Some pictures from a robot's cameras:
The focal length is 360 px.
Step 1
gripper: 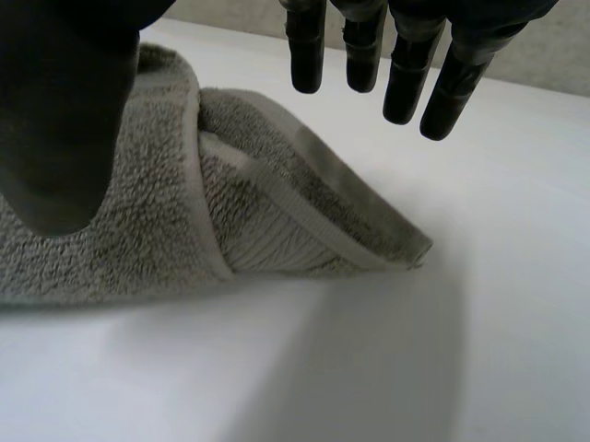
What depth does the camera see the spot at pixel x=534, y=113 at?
Along the camera's viewing axis, the spot at pixel x=534, y=113 is 43.1 cm out.

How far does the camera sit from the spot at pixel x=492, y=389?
The distance between the lens and the spot at pixel x=492, y=389 is 13.1 cm.

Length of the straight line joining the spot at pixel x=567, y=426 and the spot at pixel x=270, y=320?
The distance of the spot at pixel x=567, y=426 from the spot at pixel x=270, y=320 is about 10.9 cm.

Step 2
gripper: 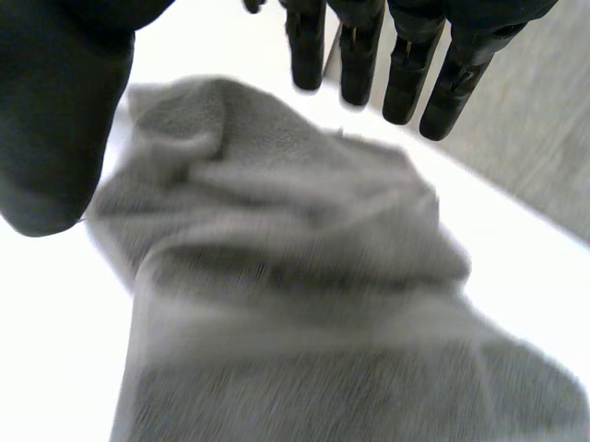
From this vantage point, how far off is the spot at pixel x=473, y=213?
The camera is separated from the spot at pixel x=473, y=213 by 48.6 cm.

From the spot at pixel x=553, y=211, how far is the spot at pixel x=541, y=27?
The actual distance between the spot at pixel x=553, y=211 and the spot at pixel x=541, y=27 is close to 28.8 cm.

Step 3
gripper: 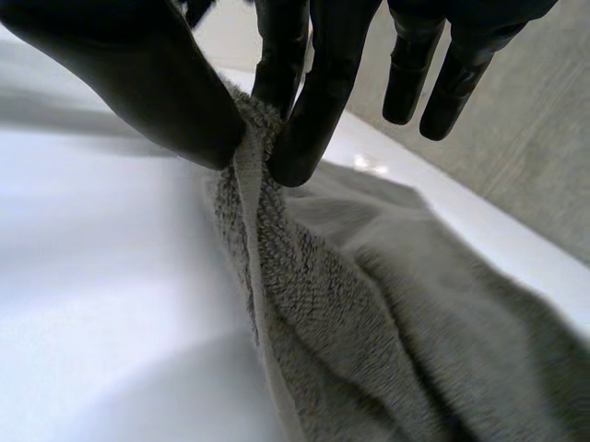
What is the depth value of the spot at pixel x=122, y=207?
The spot at pixel x=122, y=207 lies at roughly 28.1 cm from the camera.

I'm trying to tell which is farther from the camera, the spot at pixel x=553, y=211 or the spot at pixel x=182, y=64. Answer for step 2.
Given the spot at pixel x=553, y=211 and the spot at pixel x=182, y=64, the farther one from the lens is the spot at pixel x=182, y=64.

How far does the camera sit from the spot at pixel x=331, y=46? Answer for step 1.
The range from the camera to the spot at pixel x=331, y=46 is 66.6 cm.

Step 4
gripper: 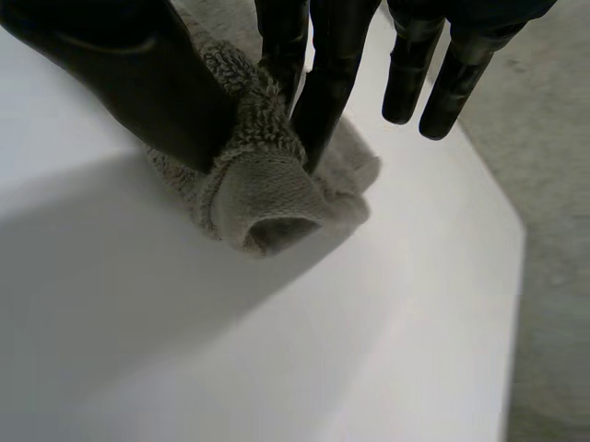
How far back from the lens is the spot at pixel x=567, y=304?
In camera coordinates, the spot at pixel x=567, y=304 has a depth of 60.2 cm.

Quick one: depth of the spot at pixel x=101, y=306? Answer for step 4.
The distance between the camera and the spot at pixel x=101, y=306 comes out to 15.5 cm.

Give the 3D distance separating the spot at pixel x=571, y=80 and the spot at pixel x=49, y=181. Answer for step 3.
The estimated distance from the spot at pixel x=49, y=181 to the spot at pixel x=571, y=80 is 68.8 cm.

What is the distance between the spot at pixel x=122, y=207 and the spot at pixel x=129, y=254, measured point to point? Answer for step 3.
Measured point to point, the spot at pixel x=122, y=207 and the spot at pixel x=129, y=254 are 5.5 cm apart.

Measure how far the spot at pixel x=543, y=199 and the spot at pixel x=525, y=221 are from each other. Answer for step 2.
The Euclidean distance from the spot at pixel x=543, y=199 to the spot at pixel x=525, y=221 measures 8.4 cm.

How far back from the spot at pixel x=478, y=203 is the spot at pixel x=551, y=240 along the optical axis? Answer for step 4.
Depth-wise, the spot at pixel x=551, y=240 exceeds the spot at pixel x=478, y=203 by 8.8 cm.

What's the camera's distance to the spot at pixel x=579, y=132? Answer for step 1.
The spot at pixel x=579, y=132 sits 38.8 cm from the camera.

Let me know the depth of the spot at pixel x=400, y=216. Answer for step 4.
In camera coordinates, the spot at pixel x=400, y=216 has a depth of 33.9 cm.

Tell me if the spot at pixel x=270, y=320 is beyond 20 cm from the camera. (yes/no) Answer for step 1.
no

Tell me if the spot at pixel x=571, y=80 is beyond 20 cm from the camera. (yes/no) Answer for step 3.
yes

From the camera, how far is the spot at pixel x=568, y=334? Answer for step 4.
Seen from the camera, the spot at pixel x=568, y=334 lies at a depth of 61.5 cm.

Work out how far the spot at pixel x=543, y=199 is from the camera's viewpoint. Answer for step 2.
Seen from the camera, the spot at pixel x=543, y=199 lies at a depth of 57.5 cm.

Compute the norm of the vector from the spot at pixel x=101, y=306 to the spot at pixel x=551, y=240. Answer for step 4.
The spot at pixel x=101, y=306 and the spot at pixel x=551, y=240 are 66.1 cm apart.

